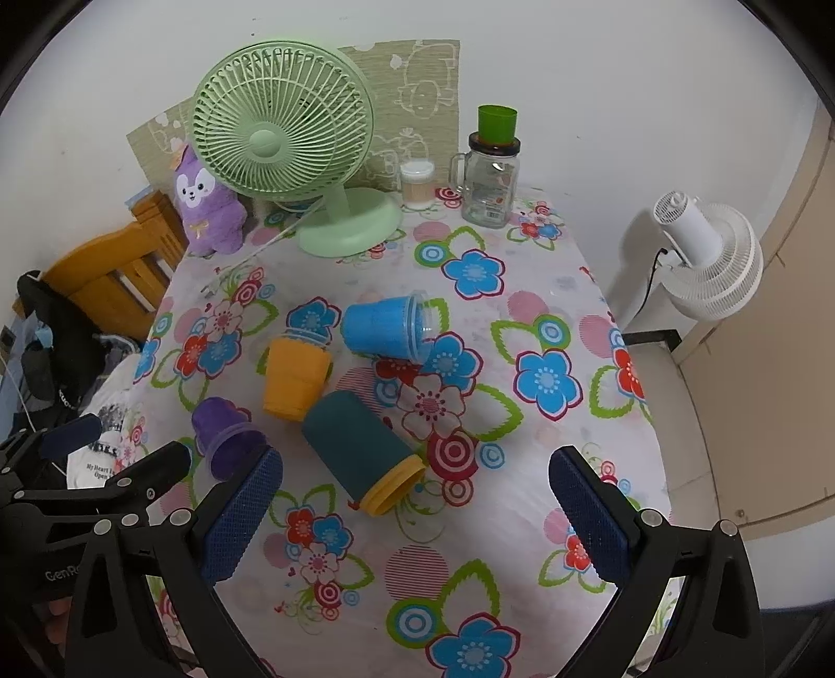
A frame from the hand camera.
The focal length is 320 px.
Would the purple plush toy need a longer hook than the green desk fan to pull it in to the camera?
yes
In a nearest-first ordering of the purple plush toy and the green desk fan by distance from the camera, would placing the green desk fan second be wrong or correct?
wrong
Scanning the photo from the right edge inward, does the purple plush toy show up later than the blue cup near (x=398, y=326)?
yes
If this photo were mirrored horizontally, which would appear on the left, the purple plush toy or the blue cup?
the blue cup
